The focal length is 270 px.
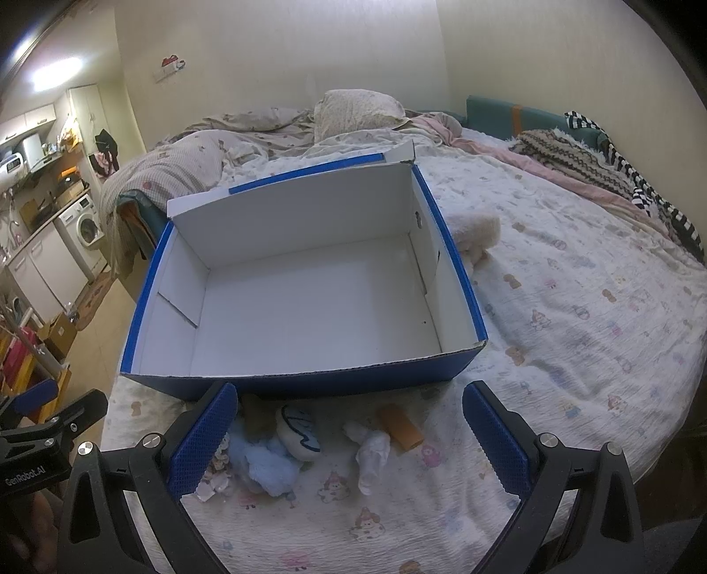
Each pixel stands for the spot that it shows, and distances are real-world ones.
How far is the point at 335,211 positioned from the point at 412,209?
0.103 m

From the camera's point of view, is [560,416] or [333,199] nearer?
[560,416]

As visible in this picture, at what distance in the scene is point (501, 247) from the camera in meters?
0.394

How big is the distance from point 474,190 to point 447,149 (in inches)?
17.83

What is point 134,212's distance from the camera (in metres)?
0.468

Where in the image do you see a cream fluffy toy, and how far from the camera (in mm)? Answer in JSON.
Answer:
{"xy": [475, 234], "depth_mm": 337}

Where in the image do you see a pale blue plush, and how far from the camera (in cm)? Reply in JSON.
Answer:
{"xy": [265, 464], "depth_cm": 19.4}

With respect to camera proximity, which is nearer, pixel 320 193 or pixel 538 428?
pixel 538 428

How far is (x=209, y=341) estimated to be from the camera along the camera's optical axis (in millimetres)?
339

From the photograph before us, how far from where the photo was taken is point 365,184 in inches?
12.13

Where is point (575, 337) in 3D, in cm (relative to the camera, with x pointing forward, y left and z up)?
(25.6, -28.2, -4.0)

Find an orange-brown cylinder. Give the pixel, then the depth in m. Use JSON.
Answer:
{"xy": [400, 426], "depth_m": 0.240}

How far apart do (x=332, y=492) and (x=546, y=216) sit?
62.7cm

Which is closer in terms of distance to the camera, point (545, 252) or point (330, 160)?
point (545, 252)

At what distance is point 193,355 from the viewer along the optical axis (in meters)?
0.330

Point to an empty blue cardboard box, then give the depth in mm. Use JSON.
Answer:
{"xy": [309, 380], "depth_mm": 198}

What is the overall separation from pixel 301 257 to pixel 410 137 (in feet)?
2.918

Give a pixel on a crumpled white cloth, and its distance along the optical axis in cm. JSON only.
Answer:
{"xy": [371, 451], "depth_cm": 21.2}

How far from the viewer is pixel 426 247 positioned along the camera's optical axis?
319mm

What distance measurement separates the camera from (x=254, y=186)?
50.9 centimetres

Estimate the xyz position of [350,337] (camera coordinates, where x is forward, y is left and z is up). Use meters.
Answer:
(0.316, 0.002, -0.037)

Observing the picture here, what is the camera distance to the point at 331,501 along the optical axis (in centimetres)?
19.7
